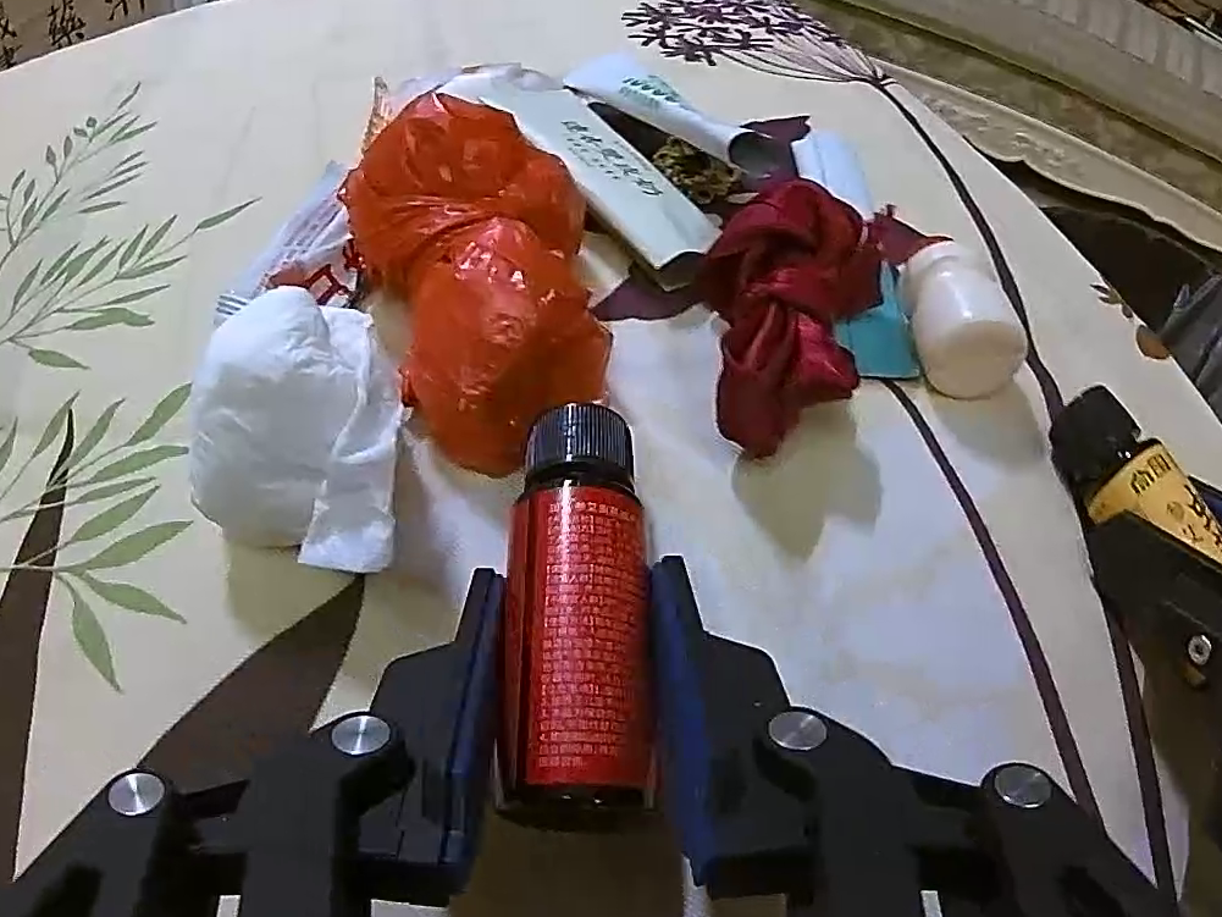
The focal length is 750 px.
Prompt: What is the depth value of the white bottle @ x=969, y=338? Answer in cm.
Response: 14.9

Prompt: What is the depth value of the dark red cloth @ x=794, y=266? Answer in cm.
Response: 16.3

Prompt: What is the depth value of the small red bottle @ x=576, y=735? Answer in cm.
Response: 9.2

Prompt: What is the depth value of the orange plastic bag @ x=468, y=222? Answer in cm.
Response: 15.3

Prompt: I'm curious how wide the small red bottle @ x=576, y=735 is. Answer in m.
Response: 0.021

